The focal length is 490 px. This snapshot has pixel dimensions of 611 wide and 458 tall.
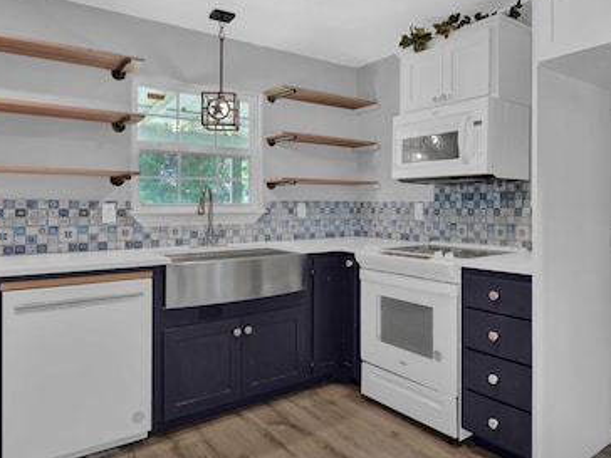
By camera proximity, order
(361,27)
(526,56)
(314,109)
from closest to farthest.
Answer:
(526,56) < (361,27) < (314,109)

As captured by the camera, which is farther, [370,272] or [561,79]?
[370,272]

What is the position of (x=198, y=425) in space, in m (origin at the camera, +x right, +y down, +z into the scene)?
(-0.58, 1.09, 2.79)

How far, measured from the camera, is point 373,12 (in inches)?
118

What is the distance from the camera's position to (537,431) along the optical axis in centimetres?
200

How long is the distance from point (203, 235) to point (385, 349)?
1444 millimetres

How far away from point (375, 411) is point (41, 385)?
171cm

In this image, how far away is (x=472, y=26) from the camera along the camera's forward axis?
8.54 ft

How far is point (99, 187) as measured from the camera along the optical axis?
305 centimetres

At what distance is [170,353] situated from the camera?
104 inches

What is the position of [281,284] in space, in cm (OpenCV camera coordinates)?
(-13, 33, 297)

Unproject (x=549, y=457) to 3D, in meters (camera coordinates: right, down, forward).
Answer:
(1.06, 0.98, 2.01)

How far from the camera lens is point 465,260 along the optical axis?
2363 mm

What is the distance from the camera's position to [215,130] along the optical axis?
3.23 m

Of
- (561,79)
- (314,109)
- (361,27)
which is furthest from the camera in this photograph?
(314,109)

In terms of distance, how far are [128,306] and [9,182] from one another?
101cm

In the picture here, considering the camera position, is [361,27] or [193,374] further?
[361,27]

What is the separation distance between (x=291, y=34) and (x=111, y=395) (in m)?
2.48

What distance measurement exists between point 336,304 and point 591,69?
2.03 meters

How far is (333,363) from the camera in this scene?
10.8 ft

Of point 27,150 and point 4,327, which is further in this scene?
point 27,150

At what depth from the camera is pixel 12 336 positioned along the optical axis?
7.37 ft

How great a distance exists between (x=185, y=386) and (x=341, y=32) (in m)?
2.45
